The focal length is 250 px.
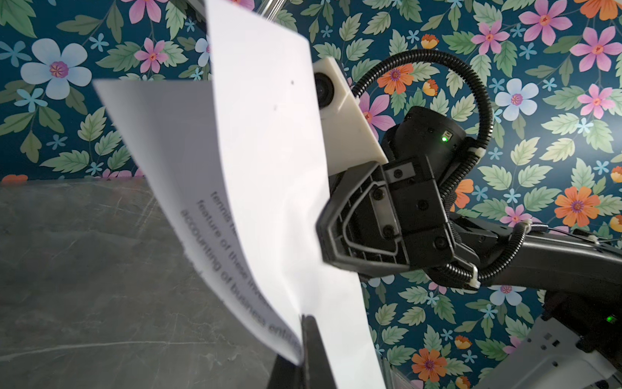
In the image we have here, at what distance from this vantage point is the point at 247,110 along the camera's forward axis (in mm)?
64

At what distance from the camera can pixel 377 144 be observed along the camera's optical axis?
166 mm

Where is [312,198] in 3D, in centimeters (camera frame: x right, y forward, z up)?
(0.0, 10.4, -0.1)

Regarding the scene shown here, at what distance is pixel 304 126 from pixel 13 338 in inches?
14.91

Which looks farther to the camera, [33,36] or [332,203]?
[33,36]

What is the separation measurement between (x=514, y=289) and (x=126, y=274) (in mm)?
834

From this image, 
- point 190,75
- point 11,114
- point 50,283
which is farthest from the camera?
point 190,75

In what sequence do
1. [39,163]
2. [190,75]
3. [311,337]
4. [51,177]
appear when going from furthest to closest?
[190,75]
[51,177]
[39,163]
[311,337]

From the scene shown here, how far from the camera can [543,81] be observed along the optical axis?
1.972ft

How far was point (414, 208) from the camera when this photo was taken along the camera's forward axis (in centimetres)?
16.1

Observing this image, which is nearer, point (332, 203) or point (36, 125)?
point (332, 203)

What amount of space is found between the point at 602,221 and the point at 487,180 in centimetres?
25.3

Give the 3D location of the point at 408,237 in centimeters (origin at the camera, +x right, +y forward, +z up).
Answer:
(5.9, 15.6, -2.5)

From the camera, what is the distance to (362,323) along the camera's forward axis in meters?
0.134

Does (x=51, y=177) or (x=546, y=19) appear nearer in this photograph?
(x=51, y=177)

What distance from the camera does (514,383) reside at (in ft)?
1.097

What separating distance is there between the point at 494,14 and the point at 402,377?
899 millimetres

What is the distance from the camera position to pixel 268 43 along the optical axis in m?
0.071

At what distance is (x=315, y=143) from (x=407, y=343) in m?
0.755

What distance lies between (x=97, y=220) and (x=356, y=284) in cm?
49.6

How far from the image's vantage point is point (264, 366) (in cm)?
43.4

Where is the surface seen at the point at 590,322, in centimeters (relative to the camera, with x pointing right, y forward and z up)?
(32.4, 30.5, -13.8)

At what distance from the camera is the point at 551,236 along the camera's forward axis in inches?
10.91
